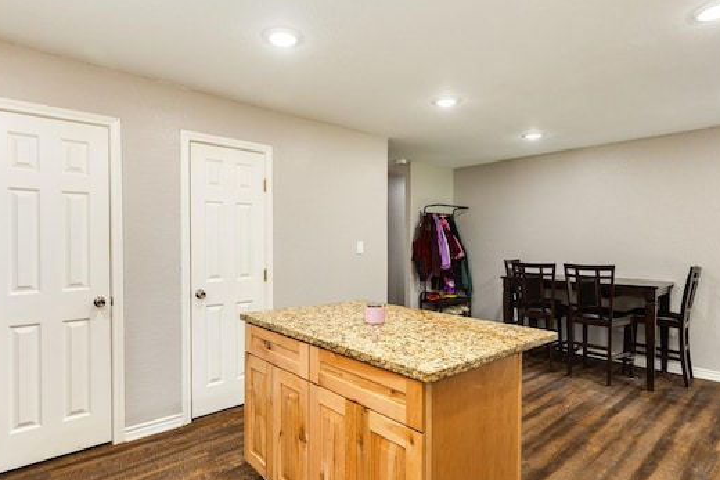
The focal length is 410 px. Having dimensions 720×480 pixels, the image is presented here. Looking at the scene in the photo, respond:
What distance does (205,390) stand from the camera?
2.87 meters

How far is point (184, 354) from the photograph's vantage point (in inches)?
108

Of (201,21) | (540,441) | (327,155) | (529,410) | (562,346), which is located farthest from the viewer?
(562,346)

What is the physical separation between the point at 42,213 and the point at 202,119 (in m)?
1.17

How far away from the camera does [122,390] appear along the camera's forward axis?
2.47 meters

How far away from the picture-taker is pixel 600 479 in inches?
87.0

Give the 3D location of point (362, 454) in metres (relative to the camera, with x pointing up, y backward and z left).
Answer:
(-0.77, -1.46, 0.00)

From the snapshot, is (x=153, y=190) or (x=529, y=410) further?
(x=529, y=410)

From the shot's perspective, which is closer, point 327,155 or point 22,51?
point 22,51

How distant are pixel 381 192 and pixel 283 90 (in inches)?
62.2

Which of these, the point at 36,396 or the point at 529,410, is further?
the point at 529,410

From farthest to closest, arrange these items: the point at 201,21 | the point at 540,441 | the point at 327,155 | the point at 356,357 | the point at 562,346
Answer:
the point at 562,346, the point at 327,155, the point at 540,441, the point at 201,21, the point at 356,357

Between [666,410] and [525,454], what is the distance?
1.46 metres

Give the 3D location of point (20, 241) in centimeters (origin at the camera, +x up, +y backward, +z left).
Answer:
(-1, -213, 185)

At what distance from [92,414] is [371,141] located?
3.14 m

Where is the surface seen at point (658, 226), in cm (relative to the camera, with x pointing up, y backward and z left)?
(13, -417, -290)

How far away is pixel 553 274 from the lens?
13.0 ft

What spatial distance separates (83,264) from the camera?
7.70 ft

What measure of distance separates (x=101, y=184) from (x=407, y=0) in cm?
200

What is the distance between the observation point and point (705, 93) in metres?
3.03

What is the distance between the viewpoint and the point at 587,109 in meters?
3.38

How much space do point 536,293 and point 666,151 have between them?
182 centimetres

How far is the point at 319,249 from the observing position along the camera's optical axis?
3567mm
